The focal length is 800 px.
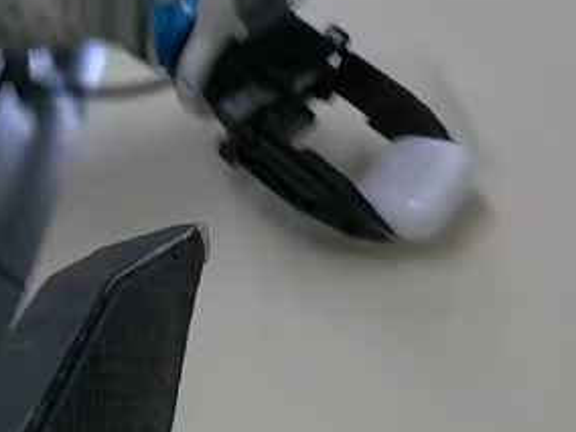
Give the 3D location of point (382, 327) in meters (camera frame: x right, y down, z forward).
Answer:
(0.036, 0.042, 0.303)

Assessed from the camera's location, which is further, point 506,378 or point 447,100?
point 447,100

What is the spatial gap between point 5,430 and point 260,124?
26.9cm

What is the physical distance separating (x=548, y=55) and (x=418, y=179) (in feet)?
0.525

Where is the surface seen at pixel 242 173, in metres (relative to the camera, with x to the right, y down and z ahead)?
(-0.022, -0.021, 0.406)

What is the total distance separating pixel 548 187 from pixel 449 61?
0.131 m

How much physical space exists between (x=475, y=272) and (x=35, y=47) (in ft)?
0.725

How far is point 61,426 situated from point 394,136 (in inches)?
11.54

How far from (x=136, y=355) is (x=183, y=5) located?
293 mm

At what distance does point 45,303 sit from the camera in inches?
3.19

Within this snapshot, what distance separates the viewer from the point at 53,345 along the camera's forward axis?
73 millimetres

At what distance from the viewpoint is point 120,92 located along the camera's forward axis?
0.505 m

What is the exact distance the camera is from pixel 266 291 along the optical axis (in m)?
0.334

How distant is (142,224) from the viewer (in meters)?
0.393

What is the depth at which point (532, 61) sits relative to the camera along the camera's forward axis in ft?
1.394

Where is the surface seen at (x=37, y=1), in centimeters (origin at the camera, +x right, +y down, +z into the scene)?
(-10.6, -9.2, 35.5)

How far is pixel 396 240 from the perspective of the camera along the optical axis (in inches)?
13.31

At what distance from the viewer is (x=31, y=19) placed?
360mm

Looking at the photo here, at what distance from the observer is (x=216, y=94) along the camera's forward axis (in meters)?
0.336
